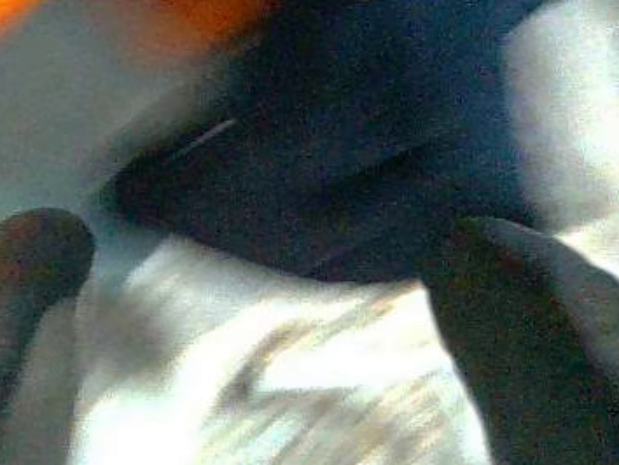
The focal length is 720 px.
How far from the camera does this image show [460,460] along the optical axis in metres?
1.092

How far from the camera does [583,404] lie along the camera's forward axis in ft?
0.232

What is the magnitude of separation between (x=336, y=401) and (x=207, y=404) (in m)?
0.197

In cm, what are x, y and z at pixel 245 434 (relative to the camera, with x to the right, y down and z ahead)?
(-7.9, 24.3, 85.3)

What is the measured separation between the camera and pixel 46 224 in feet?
0.290

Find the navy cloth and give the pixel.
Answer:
(354, 137)

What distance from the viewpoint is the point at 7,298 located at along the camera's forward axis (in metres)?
0.070

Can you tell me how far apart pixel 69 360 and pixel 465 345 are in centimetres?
5.3

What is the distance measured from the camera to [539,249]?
0.282ft

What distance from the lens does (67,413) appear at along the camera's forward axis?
0.084m

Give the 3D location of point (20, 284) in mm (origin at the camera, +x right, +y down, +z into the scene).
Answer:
(-31, 6, 73)

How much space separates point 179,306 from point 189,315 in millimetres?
17

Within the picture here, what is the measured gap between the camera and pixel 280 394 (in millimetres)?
891

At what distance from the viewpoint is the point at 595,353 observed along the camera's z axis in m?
0.071
